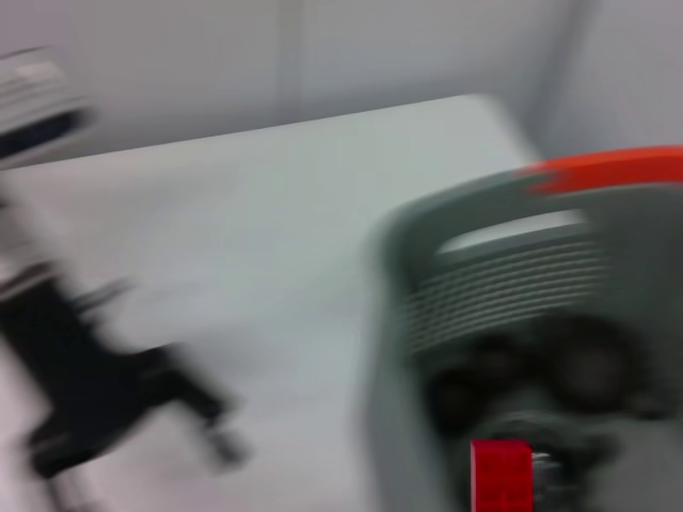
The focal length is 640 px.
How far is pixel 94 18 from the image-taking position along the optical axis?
60.0 cm

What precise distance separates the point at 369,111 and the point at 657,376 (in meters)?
0.435

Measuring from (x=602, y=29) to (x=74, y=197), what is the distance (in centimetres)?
59.7

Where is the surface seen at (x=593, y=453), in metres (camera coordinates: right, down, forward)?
(0.180, 0.142, 0.479)

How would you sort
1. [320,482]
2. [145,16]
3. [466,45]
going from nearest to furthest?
[320,482]
[145,16]
[466,45]

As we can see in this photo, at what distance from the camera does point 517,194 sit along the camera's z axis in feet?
1.286

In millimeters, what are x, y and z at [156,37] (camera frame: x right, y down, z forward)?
(-185, -215, 631)

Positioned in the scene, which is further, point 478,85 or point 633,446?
point 478,85

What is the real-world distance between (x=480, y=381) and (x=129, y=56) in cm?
45.3

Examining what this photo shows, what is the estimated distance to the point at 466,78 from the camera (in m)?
0.777

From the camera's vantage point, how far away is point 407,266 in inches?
16.02

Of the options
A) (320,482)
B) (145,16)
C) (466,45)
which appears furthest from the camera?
(466,45)

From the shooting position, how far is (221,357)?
51.7 cm

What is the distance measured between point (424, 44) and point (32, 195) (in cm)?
43.7

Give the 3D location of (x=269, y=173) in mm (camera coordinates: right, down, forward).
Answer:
(-80, -88, 654)

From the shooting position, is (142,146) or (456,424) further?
(142,146)

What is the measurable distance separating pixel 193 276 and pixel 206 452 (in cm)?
16.3

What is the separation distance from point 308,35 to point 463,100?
0.194 metres

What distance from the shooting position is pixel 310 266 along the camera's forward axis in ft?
1.906

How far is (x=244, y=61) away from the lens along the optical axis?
676 mm

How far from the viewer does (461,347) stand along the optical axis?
1.676 feet

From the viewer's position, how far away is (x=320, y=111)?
0.752 metres

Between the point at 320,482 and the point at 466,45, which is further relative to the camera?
the point at 466,45
